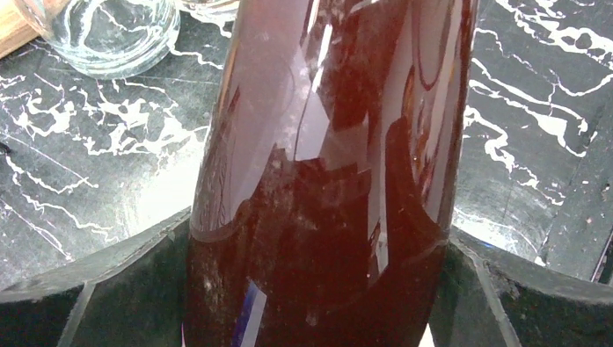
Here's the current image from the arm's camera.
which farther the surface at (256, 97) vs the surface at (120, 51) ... the surface at (120, 51)
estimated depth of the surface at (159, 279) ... 106mm
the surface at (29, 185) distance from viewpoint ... 257mm
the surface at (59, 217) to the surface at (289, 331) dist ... 223mm
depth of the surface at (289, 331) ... 89mm
